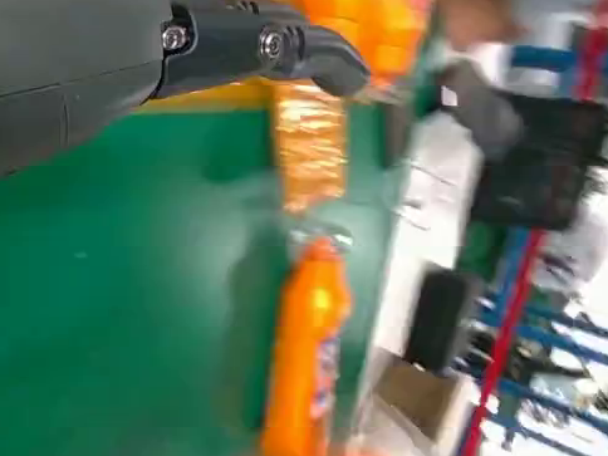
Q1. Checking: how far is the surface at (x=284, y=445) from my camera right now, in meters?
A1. 0.596 meters

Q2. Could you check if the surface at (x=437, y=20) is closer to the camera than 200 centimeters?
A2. yep

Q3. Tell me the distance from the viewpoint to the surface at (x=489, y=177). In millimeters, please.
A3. 1861 millimeters

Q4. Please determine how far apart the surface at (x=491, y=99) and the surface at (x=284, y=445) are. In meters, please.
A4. 0.622 meters

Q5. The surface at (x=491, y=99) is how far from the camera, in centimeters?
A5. 89.8 centimeters

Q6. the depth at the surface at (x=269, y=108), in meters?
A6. 0.476 meters

